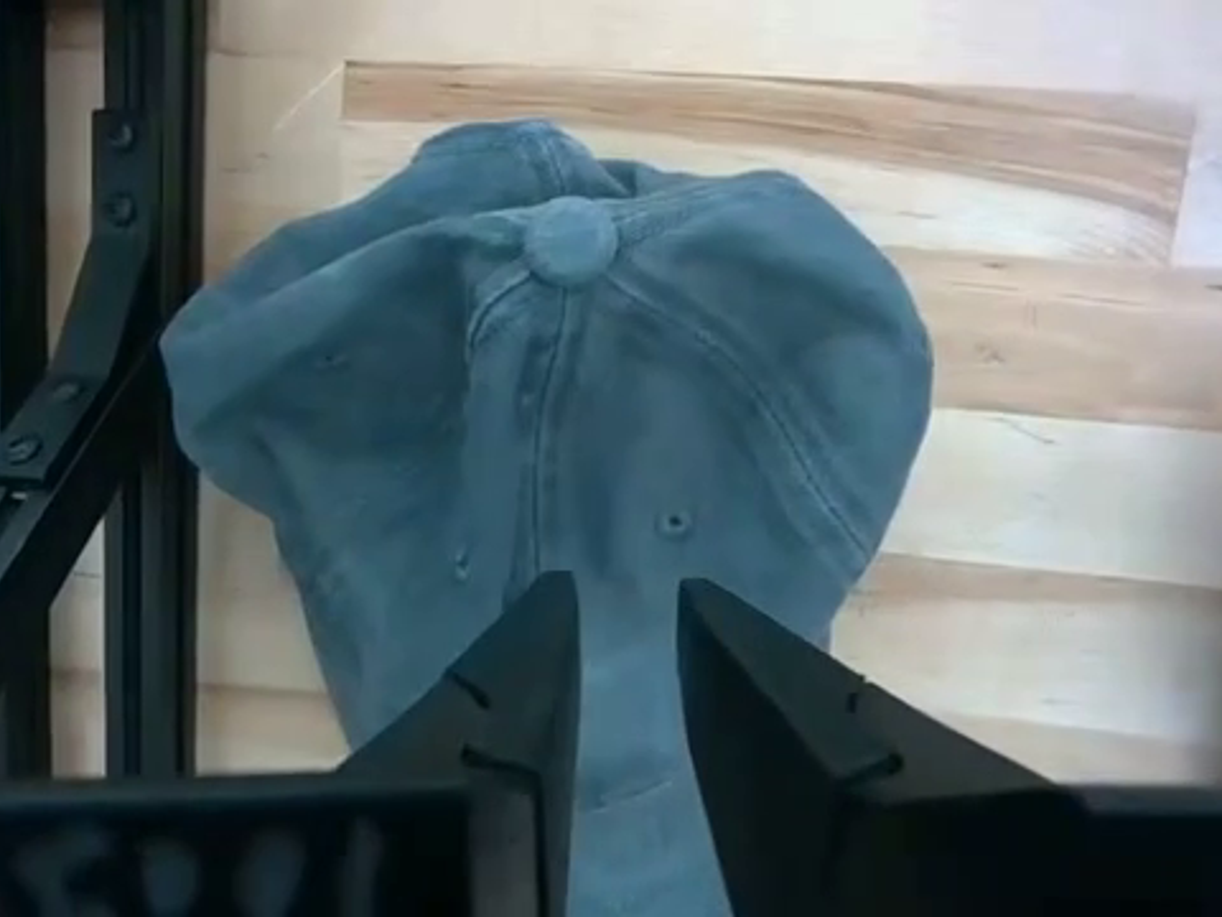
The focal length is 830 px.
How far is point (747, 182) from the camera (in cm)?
16.9
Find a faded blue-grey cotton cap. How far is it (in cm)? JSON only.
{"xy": [576, 436], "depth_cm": 19.1}
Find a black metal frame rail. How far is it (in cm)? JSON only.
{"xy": [42, 436], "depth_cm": 23.0}
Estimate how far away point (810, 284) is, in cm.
17.6
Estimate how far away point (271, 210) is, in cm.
27.0
